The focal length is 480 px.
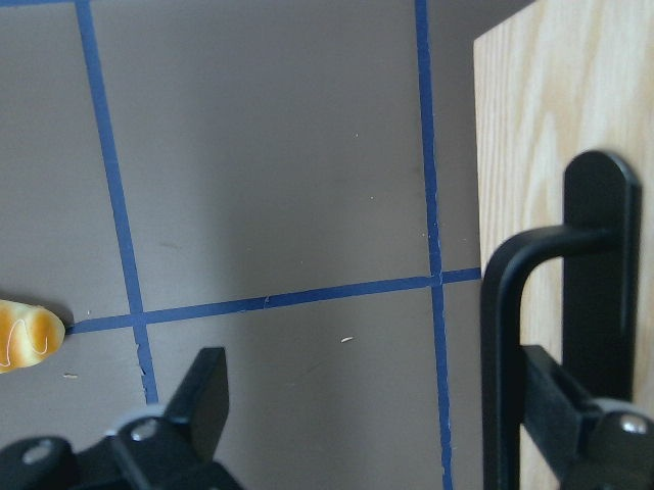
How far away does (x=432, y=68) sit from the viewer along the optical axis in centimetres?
35.9

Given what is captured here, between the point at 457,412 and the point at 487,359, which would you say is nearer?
the point at 487,359

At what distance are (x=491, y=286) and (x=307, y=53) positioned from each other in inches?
10.52

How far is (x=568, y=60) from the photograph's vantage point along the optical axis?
153 mm

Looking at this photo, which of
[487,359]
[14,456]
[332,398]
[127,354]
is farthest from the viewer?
[332,398]

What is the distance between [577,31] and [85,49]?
316mm

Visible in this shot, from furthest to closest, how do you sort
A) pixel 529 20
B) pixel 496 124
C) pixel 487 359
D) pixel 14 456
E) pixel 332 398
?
pixel 332 398
pixel 496 124
pixel 529 20
pixel 487 359
pixel 14 456

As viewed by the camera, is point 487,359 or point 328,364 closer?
point 487,359

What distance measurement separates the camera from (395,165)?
368 millimetres

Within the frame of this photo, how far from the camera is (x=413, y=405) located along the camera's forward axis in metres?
0.403

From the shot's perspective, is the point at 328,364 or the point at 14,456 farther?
the point at 328,364

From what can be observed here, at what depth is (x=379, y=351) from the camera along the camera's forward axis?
392mm

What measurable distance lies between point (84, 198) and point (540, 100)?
1.019 ft

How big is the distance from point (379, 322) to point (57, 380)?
25.3 centimetres

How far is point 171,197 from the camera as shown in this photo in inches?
13.91

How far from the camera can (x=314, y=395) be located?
0.392 meters

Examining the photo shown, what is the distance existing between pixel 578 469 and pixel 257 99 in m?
0.319

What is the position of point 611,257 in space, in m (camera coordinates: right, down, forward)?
(0.080, 0.004, 0.138)

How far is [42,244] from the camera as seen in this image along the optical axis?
348 millimetres

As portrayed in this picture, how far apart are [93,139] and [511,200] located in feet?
0.951

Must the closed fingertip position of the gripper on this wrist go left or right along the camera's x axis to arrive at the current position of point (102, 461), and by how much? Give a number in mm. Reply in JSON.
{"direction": "left", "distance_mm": 59}

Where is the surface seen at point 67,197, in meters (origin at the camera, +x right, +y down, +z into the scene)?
(-0.193, -0.033, 0.345)

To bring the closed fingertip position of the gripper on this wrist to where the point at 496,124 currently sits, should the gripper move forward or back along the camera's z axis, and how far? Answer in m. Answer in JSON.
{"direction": "forward", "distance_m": 0.042}

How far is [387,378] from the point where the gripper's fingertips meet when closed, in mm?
251

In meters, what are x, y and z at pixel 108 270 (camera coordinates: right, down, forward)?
(-0.169, 0.020, 0.357)

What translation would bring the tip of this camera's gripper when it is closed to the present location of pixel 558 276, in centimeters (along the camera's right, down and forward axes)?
(6.8, -2.7, 1.1)

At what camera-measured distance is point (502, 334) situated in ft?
0.433
